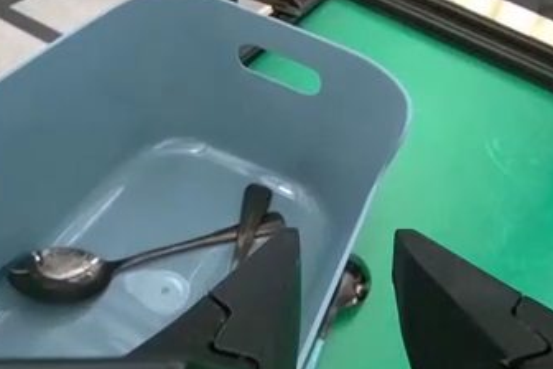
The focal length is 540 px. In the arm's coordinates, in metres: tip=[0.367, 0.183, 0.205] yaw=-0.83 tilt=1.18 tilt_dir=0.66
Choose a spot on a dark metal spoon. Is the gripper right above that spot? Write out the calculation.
Dark metal spoon: at (60, 275)
Spot straight below the gripper: below the image
Offset right in the image ≈ -0.106 m
Offset up in the image ≈ 0.101 m
Image right, in the arm's axes = (cos(yaw), sin(yaw)) = (cos(-0.83), sin(-0.83)) = (0.675, -0.738)
Image up, in the arm's axes = (-sin(yaw), cos(yaw)) = (0.738, 0.675)
Move = offset right * image right + offset up * image up = -0.106 * (0.675, -0.738) + 0.101 * (0.738, 0.675) = (0.003, 0.146) m
Target = tip + move = (0.367, 0.183) + (0.003, 0.146) = (0.370, 0.329) m
Distance to move = sqrt(0.003^2 + 0.146^2) = 0.146 m
Lined up (within 0.02 m)? 0.146 >= 0.02, so no
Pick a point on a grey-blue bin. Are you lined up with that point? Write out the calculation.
Grey-blue bin: at (101, 155)
Spot straight below the gripper: below the image
Offset right in the image ≈ -0.107 m
Offset up in the image ≈ 0.186 m
Image right, in the arm's axes = (cos(yaw), sin(yaw)) = (cos(-0.83), sin(-0.83)) = (0.675, -0.738)
Image up, in the arm's axes = (-sin(yaw), cos(yaw)) = (0.738, 0.675)
Move = offset right * image right + offset up * image up = -0.107 * (0.675, -0.738) + 0.186 * (0.738, 0.675) = (0.065, 0.205) m
Target = tip + move = (0.367, 0.183) + (0.065, 0.205) = (0.432, 0.388) m
Distance to move = sqrt(0.065^2 + 0.205^2) = 0.215 m
Lined up (within 0.02 m)? 0.215 >= 0.02, so no
